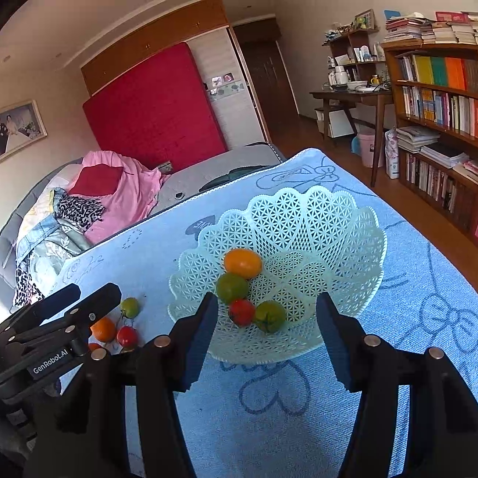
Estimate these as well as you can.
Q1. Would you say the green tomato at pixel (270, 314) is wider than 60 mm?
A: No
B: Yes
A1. A

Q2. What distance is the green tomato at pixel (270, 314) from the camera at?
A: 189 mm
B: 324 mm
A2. A

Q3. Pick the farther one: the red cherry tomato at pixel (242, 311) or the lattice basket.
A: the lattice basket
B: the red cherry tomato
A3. A

